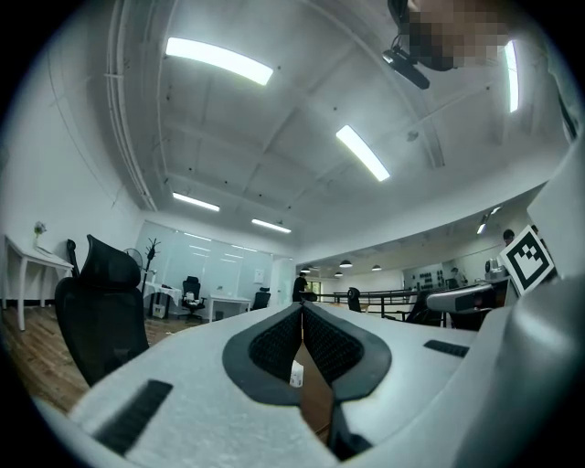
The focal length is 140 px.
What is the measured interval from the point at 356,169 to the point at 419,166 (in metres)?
1.506

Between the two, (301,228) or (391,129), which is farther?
(301,228)

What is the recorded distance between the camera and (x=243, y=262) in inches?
163.03

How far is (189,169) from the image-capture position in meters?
2.906

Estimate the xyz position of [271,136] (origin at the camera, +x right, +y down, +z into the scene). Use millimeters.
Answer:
(-503, -1845, 2283)

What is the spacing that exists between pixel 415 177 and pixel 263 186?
3.765 m

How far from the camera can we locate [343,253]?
368.1 cm

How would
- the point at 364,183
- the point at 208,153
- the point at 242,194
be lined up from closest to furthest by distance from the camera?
the point at 208,153 → the point at 364,183 → the point at 242,194

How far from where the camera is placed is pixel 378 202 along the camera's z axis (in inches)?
123.42

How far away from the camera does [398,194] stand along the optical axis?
274.2 centimetres

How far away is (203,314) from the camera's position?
300.7 centimetres

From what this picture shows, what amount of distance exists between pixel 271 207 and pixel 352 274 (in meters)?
4.372

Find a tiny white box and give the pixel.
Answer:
(297, 373)

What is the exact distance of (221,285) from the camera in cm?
355.1

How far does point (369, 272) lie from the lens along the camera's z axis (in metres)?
5.451

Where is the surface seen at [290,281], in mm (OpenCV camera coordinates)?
(-279, 1834, 5091)

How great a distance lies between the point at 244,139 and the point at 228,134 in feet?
1.127

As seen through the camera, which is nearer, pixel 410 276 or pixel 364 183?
pixel 364 183
